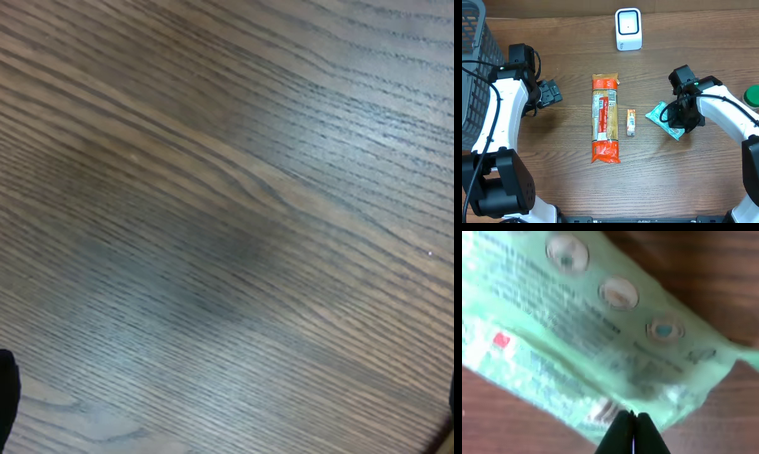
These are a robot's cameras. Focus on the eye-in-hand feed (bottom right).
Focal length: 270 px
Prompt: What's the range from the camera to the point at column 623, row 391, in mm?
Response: I'd say 104 mm.

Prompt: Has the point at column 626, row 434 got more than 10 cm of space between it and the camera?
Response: no

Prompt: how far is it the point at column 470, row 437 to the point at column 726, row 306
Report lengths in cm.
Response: About 15.1 cm, straight-line.

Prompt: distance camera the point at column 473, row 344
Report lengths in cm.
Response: Estimated at 9.9 cm.

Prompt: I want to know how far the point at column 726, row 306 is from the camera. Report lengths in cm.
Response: The point at column 726, row 306 sits about 10.1 cm away.

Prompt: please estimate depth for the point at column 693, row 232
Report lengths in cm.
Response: Roughly 9.1 cm from the viewpoint.

